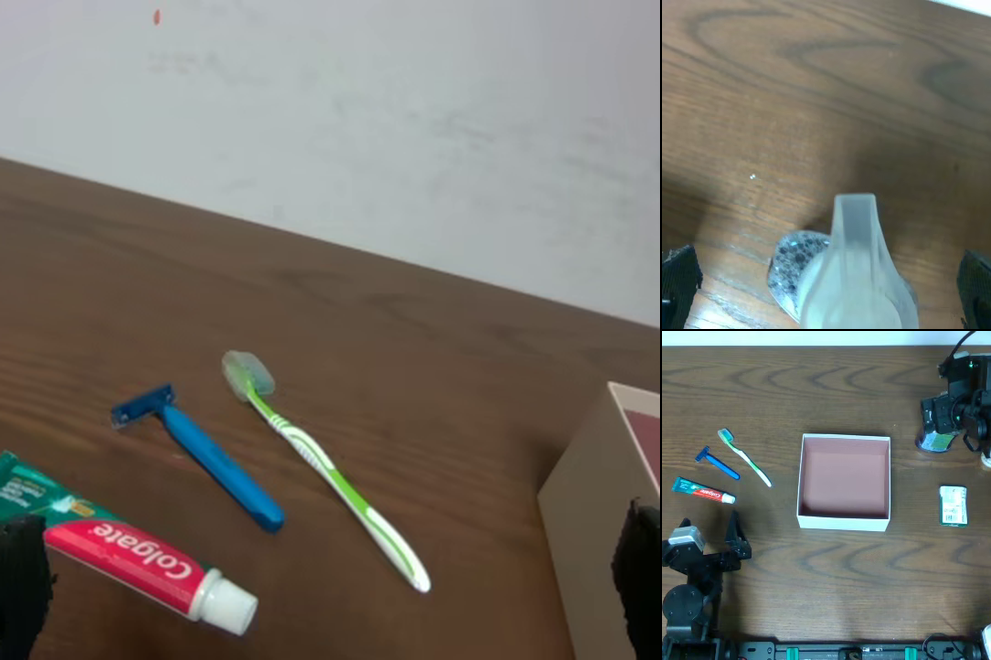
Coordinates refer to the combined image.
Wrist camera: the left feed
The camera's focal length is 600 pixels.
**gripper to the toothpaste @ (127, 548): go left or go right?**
Left.

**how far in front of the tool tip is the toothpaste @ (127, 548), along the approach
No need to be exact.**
12 cm.

